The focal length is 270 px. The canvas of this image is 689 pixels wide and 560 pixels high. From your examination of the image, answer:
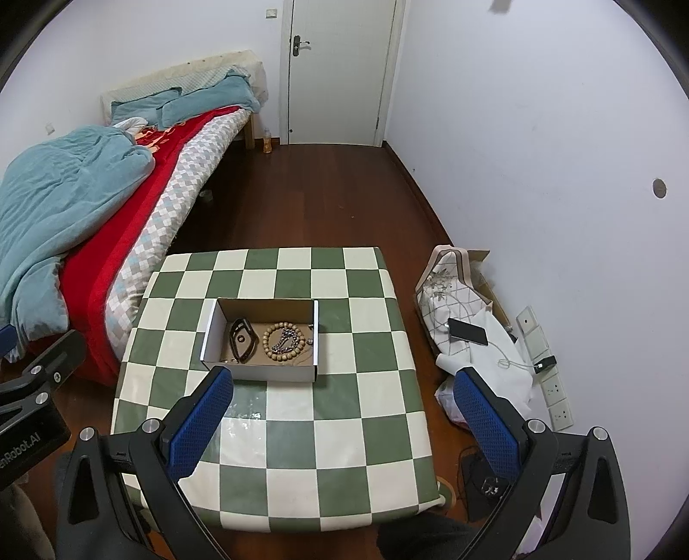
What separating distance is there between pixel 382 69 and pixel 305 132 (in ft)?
2.990

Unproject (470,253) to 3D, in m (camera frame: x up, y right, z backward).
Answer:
(0.144, 0.463, -0.882)

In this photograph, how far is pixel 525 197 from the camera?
72.8cm

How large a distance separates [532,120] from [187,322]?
1172 mm

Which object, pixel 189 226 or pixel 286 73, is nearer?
pixel 189 226

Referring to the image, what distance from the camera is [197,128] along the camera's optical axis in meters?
1.120

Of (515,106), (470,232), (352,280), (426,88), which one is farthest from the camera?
(426,88)

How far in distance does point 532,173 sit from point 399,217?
91.3 centimetres

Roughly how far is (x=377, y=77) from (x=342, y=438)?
7.973ft

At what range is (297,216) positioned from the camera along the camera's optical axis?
143.6 cm

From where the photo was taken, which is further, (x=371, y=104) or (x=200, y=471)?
(x=371, y=104)

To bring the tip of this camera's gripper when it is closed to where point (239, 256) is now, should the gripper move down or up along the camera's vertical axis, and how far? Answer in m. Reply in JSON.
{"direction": "up", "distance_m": 0.121}

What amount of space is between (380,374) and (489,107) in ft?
3.692

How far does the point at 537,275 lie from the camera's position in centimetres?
71.8

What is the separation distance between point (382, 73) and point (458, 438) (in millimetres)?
2507

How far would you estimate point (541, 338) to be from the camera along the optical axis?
0.691 metres

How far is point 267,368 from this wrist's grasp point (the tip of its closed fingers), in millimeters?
278

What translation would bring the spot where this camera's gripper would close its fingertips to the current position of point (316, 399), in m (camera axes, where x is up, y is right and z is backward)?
(-0.137, -0.044, -0.281)

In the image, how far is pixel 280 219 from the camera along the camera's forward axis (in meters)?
1.410

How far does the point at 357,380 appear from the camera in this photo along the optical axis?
43.7cm

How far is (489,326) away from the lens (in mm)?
836

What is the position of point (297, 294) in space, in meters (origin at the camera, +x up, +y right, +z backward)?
(-0.004, -0.092, -0.538)

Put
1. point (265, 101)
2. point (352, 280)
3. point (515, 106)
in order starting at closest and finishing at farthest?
point (352, 280), point (515, 106), point (265, 101)

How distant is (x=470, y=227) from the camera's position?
1.110m

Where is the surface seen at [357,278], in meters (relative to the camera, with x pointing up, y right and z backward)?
(0.033, 0.032, -0.581)

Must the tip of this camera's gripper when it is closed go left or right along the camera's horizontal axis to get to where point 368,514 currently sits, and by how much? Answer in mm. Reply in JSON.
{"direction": "right", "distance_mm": 38}

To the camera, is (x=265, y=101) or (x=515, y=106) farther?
(x=265, y=101)
